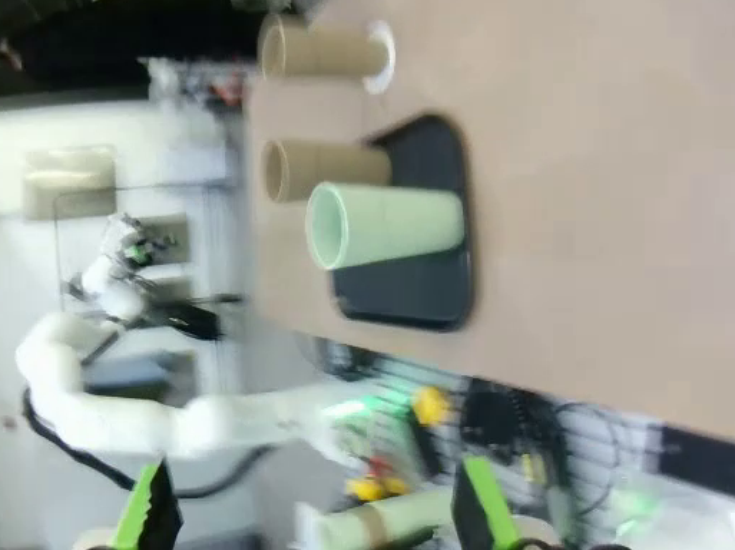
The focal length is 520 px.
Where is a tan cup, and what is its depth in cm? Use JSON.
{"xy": [295, 165], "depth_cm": 60.8}
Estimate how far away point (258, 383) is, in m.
3.795
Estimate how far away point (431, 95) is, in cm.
57.6
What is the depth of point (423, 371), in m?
0.917
